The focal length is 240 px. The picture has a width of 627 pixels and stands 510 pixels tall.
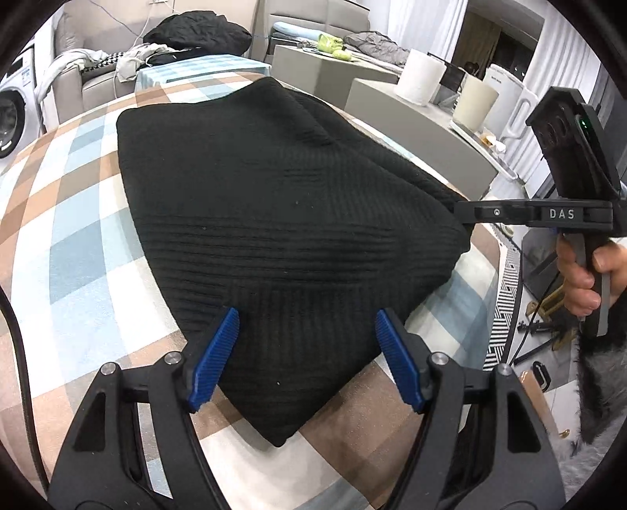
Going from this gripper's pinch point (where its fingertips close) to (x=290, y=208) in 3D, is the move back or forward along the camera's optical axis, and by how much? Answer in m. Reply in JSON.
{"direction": "forward", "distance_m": 0.048}

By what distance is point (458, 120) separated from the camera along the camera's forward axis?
1.546 ft

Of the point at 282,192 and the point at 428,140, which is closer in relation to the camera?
the point at 282,192

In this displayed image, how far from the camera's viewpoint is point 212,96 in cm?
37.3

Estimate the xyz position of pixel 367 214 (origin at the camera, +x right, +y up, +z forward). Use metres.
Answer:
(0.048, 0.027, 0.188)

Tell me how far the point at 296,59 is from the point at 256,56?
2.155 m

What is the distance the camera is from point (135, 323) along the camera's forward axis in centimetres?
12.8

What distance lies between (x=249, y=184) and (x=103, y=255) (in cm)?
14.2

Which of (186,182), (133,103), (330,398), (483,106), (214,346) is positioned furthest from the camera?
(483,106)

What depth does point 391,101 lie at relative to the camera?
0.449 meters

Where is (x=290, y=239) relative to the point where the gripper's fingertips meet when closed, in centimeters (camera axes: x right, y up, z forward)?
(-1.0, 4.0, 2.9)

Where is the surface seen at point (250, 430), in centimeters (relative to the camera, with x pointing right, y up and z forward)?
(-3.2, -10.4, 10.7)

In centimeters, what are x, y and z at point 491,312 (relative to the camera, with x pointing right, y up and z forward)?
(19.6, -6.8, 19.5)

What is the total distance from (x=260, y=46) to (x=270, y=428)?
3.307m

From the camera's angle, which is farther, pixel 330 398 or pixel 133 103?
pixel 133 103

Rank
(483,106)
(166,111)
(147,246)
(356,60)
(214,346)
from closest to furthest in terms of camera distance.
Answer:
(214,346)
(147,246)
(166,111)
(483,106)
(356,60)

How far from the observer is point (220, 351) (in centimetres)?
8.5

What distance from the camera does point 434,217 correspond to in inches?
7.86

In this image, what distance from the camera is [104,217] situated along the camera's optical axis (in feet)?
0.559

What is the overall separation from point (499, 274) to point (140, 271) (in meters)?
0.382

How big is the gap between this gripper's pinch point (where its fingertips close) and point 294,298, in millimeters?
13

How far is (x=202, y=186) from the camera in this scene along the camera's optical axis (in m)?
0.177

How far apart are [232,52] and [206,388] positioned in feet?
6.567

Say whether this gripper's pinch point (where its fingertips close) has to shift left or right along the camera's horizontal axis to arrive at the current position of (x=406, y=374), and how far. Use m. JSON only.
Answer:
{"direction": "right", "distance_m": 0.035}

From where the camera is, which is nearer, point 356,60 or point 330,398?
point 330,398

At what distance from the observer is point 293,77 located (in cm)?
84.1

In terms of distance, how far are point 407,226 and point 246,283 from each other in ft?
0.440
